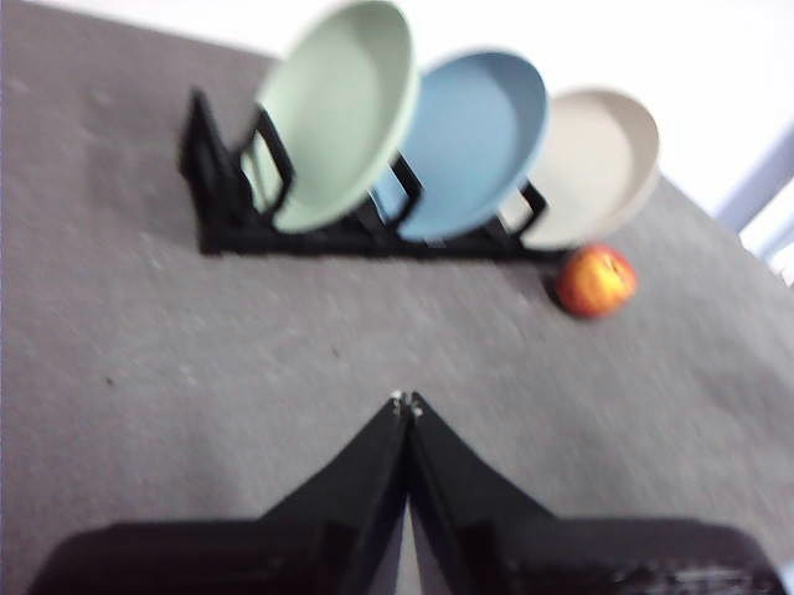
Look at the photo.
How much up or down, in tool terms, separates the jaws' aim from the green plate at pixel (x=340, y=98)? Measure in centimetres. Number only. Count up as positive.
6.3

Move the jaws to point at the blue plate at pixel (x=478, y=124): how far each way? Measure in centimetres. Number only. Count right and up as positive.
(6.7, 4.0)

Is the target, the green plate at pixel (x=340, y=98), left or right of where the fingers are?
left

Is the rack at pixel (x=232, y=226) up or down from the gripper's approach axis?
down

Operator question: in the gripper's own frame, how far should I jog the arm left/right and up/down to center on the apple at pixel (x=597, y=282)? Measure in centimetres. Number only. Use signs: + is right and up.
(18.3, -10.3)

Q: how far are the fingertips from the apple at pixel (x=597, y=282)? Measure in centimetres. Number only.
45.0

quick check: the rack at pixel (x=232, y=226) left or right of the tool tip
left

